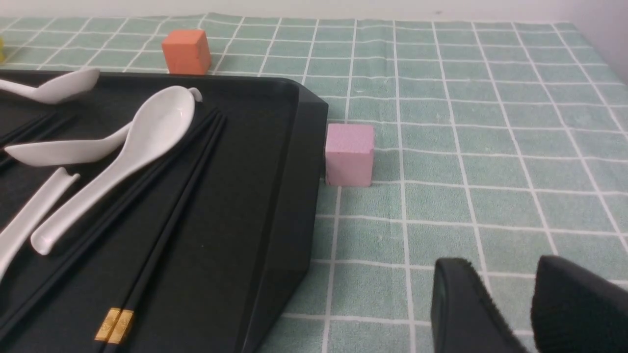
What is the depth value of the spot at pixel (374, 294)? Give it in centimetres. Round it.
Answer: 28
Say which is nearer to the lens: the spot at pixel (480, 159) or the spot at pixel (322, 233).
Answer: spot at pixel (322, 233)
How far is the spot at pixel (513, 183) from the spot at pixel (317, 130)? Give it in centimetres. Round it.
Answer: 16
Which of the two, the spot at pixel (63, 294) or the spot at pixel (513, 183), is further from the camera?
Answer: spot at pixel (513, 183)
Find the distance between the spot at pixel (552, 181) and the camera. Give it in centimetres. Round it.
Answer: 35
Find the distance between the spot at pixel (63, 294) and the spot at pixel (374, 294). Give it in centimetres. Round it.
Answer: 20
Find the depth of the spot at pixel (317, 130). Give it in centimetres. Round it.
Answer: 36
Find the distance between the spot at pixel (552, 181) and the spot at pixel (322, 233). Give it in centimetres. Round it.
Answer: 18
